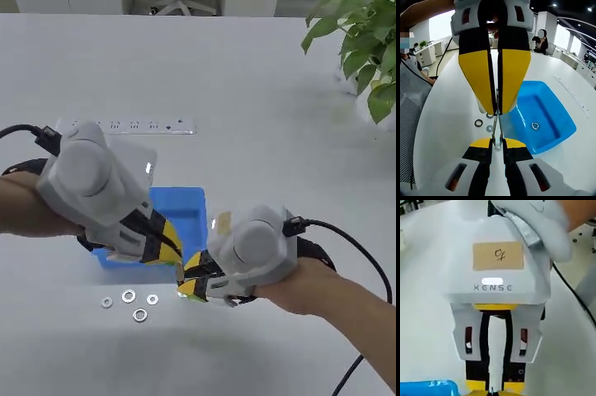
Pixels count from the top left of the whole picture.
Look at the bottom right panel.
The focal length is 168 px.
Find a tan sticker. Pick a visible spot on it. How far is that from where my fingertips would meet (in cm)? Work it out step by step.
Where the fingertips would meet: pixel (495, 394), depth ≈ 11.6 cm
Tan sticker: pixel (498, 255), depth ≈ 7.9 cm
Ahead = object depth - fingertip depth = 7.9 - 11.6 = -3.7 cm
Right of the fingertips ≈ 0.0 cm
Down from the fingertips ≈ -8.8 cm
Distance = √(ahead² + right² + down²) = √((-3.7)² + 0.0² + (-8.8)²) = 9.5 cm
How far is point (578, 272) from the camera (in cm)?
154.1
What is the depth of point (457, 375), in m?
0.248
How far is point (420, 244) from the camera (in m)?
0.597
